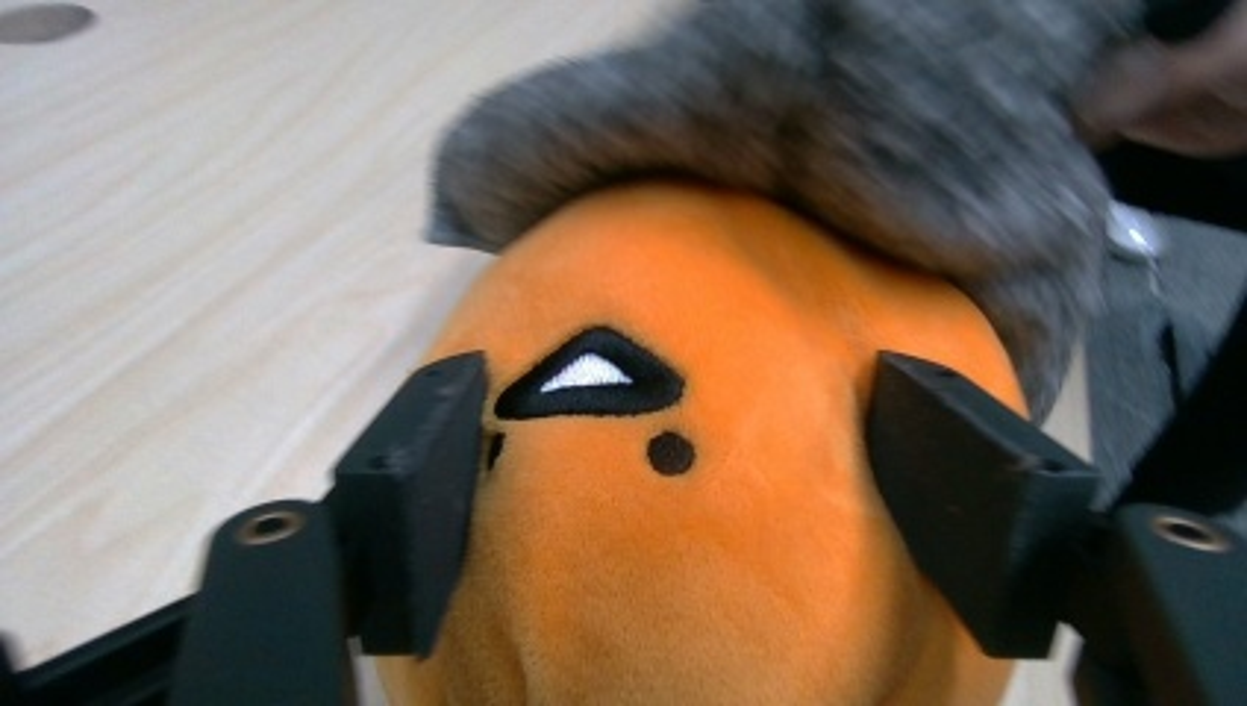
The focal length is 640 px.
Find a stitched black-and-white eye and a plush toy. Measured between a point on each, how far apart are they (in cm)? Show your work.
Stitched black-and-white eye: at (598, 378), depth ≈ 8.7 cm
Plush toy: at (786, 192), depth ≈ 10.2 cm
Offset across the image ≈ 4.1 cm
Depth offset = 10.2 − 8.7 = 1.5 cm
Straight-line distance = √(offset across the image² + depth offset²) = √(4.1² + 1.5²) = 4.4 cm
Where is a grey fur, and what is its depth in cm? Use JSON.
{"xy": [872, 110], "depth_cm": 9.9}
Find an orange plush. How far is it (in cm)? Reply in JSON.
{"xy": [689, 575], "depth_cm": 7.6}
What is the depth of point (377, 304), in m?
0.224
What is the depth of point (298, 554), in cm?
5.9
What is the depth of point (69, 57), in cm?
31.2
